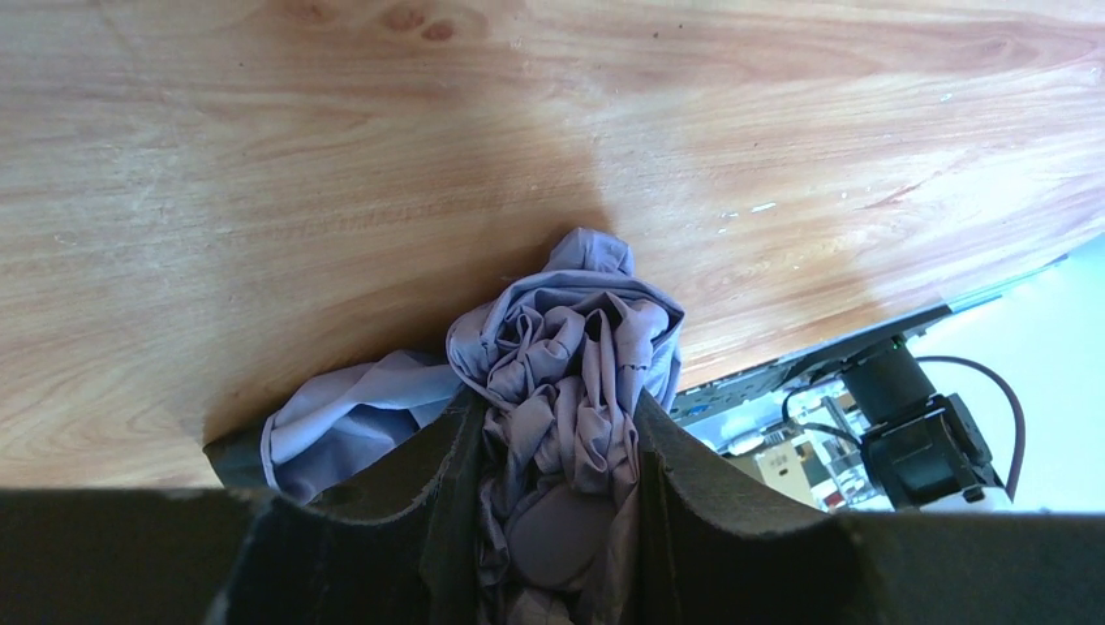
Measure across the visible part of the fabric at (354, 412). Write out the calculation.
True size ≈ 5.3 cm
Opposite edges: (265, 472), (434, 359)
Apparent size = sqrt((434 - 265)^2 + (472 - 359)^2) = 203 px
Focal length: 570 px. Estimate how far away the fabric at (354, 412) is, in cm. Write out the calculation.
Depth = focal length * true size / apparent size = 570 * 5.3 / 203 = 14.9 cm
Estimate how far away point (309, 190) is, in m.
0.09
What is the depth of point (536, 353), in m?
0.12
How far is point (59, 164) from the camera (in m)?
0.07
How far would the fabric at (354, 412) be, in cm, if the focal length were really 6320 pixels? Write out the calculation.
Depth = focal length * true size / apparent size = 6320 * 5.3 / 203 = 165.0 cm
